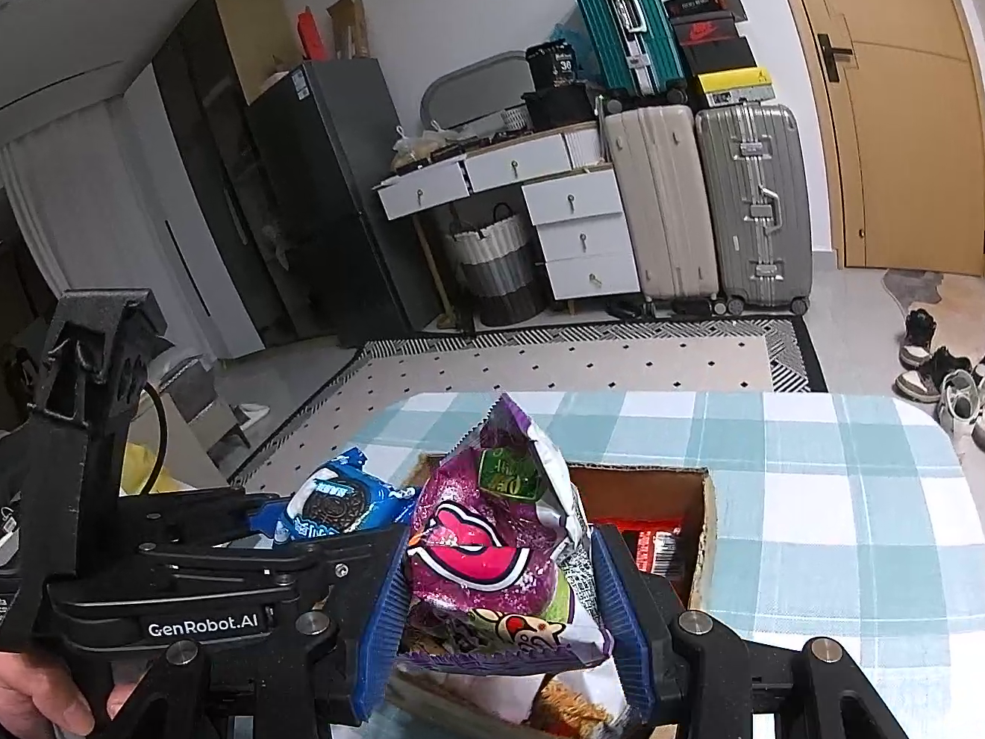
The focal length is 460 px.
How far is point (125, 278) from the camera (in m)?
2.350
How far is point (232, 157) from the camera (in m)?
1.924
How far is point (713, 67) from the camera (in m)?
1.060
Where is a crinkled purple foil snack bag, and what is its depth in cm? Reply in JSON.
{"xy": [499, 569], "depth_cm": 9.4}
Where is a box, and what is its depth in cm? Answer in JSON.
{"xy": [611, 492], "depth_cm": 26.3}
